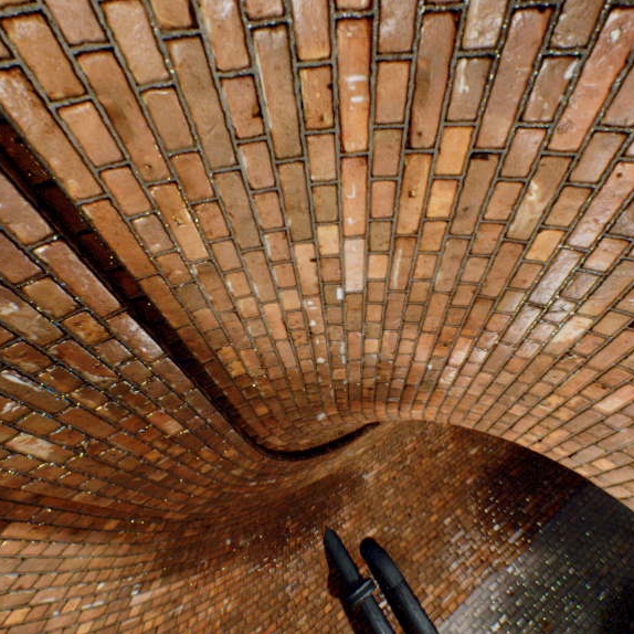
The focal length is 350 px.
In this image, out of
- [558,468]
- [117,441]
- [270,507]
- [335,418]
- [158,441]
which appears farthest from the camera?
[558,468]

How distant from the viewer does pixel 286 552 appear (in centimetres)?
479

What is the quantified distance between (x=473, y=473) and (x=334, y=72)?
275 inches

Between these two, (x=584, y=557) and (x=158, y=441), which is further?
(x=584, y=557)

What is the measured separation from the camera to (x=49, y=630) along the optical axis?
2.23 meters

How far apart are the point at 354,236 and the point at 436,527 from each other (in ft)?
20.8

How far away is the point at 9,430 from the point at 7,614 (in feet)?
5.01

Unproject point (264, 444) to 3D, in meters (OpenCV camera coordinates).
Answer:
(-0.44, 1.09, 2.99)

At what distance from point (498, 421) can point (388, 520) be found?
14.3 ft

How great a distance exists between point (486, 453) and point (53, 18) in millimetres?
7409

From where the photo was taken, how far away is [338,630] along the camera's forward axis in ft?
16.1

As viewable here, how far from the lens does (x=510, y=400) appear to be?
2062 millimetres

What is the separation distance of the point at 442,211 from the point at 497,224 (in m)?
0.19

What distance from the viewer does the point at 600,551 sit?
5.61m

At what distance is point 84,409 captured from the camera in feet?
4.57

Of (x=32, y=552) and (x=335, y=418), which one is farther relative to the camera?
(x=335, y=418)

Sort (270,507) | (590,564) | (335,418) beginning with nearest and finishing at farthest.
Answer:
1. (335,418)
2. (270,507)
3. (590,564)

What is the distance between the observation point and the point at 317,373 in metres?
2.16

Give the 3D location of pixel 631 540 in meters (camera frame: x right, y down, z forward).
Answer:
(5.32, 3.79, 5.66)

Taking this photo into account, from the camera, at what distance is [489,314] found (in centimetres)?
154

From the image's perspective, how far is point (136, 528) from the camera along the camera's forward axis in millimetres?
2598

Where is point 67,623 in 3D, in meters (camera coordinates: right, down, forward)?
(-1.67, 2.06, 2.37)

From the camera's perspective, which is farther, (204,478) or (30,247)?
(204,478)
